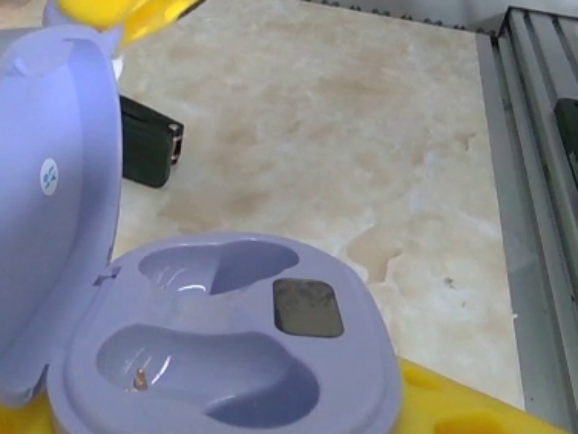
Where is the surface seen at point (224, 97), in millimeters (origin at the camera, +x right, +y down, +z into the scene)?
(-49, -90, 448)

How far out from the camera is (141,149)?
346 mm

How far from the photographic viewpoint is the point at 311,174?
1.282 feet

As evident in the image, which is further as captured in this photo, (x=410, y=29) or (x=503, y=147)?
(x=410, y=29)

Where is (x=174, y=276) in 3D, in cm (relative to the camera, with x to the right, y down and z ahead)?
(-1.8, 0.9, 9.5)

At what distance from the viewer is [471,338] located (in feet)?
1.012

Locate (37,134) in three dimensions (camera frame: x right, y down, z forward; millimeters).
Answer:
(-35, -11, 81)

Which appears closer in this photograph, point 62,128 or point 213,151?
point 62,128

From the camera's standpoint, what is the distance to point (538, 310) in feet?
1.107

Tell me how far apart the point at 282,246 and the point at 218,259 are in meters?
0.011

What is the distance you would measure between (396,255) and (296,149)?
10.6cm

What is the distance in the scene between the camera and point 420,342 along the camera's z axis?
0.301 metres

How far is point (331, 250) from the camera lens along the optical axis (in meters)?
0.339

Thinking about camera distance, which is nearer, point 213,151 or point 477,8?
point 213,151

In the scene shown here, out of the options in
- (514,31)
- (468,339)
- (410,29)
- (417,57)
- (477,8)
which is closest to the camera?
(468,339)

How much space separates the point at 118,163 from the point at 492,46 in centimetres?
60.9

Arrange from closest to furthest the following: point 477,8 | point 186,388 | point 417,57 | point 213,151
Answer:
point 186,388
point 213,151
point 417,57
point 477,8

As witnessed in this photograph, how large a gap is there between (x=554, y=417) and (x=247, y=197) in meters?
0.189

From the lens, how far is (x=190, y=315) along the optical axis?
0.252ft

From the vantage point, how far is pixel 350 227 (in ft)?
1.170

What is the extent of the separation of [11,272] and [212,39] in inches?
18.78

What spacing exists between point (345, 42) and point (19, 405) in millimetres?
527

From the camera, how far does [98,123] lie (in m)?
0.095
